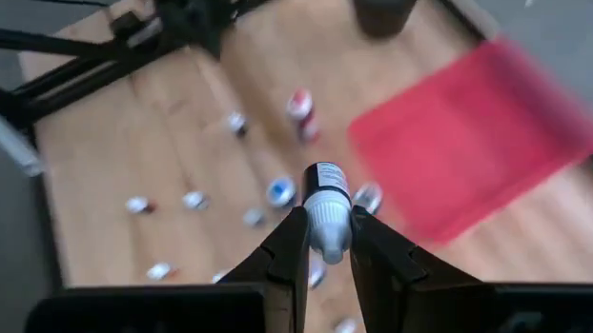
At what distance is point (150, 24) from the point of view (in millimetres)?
374

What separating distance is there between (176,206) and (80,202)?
0.168 m

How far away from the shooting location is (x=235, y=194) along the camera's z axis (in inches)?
18.29

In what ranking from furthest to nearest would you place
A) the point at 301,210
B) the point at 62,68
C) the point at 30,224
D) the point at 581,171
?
the point at 62,68 → the point at 30,224 → the point at 581,171 → the point at 301,210

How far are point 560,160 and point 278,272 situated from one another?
1.665 ft

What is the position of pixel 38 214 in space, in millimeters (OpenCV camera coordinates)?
(-430, 80, 516)

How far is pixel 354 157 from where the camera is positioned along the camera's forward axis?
456mm

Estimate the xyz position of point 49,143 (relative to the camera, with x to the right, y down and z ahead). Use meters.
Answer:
(-0.435, -0.041, 0.544)

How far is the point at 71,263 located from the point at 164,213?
159 mm

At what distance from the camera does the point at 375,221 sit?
9.1 cm

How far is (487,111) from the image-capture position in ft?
1.472

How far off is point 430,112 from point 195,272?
0.416m

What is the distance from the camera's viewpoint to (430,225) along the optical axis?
1.355 ft

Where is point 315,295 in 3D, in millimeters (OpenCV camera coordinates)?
(25, 170, 406)

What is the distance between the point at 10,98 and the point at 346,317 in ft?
2.147

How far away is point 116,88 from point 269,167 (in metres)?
0.332

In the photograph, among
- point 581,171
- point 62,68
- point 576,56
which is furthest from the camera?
point 62,68

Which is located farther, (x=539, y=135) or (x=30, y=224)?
(x=30, y=224)

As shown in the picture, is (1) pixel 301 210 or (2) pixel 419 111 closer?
(1) pixel 301 210

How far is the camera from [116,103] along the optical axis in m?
0.549

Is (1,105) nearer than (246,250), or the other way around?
(246,250)

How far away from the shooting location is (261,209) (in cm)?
45.1

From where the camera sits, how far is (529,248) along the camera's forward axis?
0.386 metres
